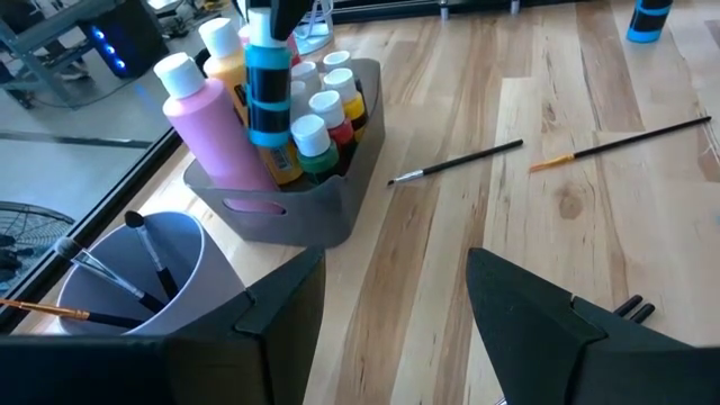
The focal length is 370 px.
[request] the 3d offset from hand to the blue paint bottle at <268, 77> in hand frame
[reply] left: 0.076 meters, up: 0.053 meters, forward: 0.172 meters
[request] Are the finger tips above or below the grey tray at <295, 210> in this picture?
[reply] below
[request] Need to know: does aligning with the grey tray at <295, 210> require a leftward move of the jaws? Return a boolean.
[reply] true
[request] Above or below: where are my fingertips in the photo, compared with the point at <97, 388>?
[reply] above
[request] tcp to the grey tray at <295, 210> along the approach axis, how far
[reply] roughly 0.170 meters
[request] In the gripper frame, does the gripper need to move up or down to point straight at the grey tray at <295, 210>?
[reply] down
